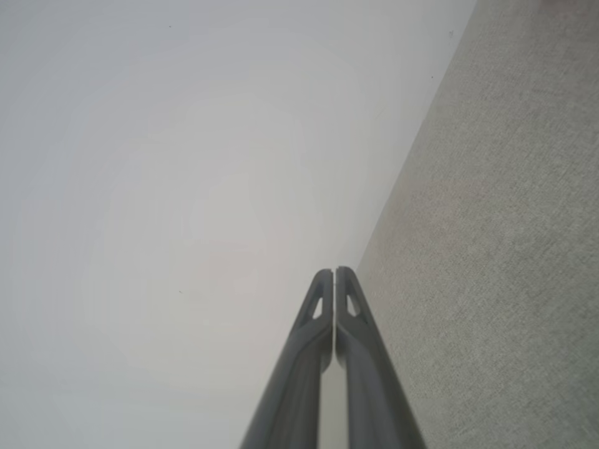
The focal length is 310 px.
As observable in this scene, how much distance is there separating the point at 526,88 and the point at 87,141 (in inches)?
23.18

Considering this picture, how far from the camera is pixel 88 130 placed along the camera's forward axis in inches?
19.86

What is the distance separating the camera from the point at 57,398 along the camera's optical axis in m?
0.735

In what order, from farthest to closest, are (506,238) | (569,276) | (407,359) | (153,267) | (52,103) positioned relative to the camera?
(153,267) → (52,103) → (407,359) → (506,238) → (569,276)

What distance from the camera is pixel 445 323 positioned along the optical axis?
0.719ft

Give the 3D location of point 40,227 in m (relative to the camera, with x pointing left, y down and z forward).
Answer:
(0.455, 0.005, 0.570)

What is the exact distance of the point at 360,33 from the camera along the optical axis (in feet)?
1.562

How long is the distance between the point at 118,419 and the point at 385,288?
79.9cm

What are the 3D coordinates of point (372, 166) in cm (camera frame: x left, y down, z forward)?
(-14.0, -11.1, 58.0)

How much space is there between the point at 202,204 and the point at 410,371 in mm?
448

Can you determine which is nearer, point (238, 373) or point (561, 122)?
point (561, 122)

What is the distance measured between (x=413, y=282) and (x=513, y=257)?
0.113 m

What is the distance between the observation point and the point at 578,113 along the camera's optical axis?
0.148m

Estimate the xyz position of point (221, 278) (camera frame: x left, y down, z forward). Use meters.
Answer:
(0.154, 0.108, 0.636)

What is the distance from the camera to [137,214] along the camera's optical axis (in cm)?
58.5

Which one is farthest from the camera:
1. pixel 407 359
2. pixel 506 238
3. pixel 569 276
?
pixel 407 359

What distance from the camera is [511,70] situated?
8.31 inches

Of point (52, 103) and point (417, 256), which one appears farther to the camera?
point (52, 103)

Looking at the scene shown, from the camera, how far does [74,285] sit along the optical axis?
0.626 meters

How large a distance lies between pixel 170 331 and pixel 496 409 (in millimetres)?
658

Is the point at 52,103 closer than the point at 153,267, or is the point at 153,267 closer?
the point at 52,103

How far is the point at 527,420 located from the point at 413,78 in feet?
1.660

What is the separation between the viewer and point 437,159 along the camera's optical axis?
0.963 ft
